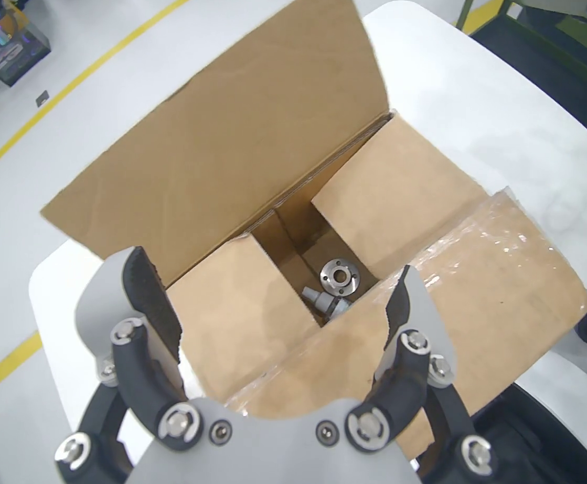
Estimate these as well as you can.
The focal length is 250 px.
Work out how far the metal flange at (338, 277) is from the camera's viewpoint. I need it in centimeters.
37.7 centimeters
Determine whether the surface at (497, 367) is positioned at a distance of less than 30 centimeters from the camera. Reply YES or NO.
YES
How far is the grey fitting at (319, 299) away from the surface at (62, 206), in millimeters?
299 millimeters
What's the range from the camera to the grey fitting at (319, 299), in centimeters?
35.1 centimeters
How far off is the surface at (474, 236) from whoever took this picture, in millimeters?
218 millimeters
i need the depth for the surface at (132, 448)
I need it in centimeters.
35.1 centimeters
